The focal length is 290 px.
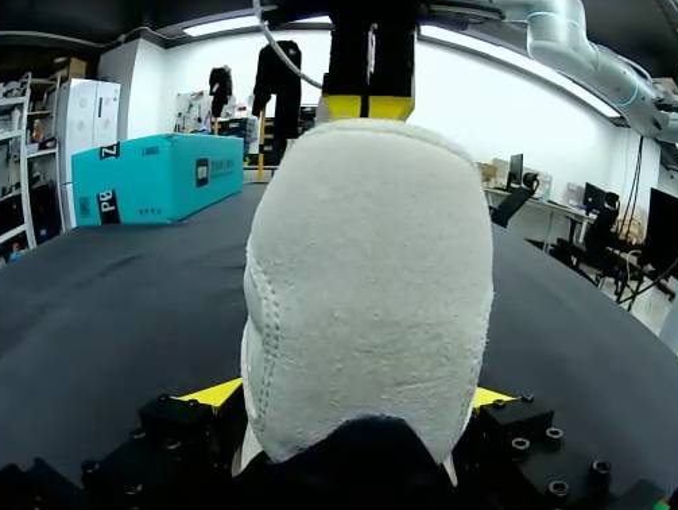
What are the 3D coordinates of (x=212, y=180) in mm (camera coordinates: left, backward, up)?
(282, -576, 170)

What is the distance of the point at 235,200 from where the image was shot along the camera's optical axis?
0.643 metres

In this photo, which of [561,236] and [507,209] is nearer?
[507,209]

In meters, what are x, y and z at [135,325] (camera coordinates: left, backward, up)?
(0.153, -0.168, -0.049)

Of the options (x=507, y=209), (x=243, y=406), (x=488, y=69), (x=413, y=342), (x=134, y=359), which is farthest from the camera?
(x=488, y=69)

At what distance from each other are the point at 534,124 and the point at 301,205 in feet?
13.813

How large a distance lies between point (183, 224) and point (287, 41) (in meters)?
2.120

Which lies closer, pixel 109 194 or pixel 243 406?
pixel 243 406

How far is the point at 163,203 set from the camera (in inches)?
16.32

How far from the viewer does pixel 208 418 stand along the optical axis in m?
0.063

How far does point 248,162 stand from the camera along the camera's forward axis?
2.733m

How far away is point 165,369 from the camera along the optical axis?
0.136 m

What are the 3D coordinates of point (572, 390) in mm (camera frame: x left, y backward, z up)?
(-158, -127, -88)

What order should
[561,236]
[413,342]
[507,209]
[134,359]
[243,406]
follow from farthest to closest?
[561,236] → [507,209] → [134,359] → [243,406] → [413,342]

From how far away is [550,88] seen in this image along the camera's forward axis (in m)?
2.636

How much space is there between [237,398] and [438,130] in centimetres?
348.3

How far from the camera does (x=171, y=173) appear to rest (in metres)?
0.406

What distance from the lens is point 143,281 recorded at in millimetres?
233

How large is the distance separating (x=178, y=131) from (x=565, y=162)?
5296 millimetres

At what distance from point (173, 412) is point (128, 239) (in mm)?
399

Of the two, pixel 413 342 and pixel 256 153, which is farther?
pixel 256 153

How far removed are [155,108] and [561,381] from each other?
164.45 inches

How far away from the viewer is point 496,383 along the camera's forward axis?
0.467 ft
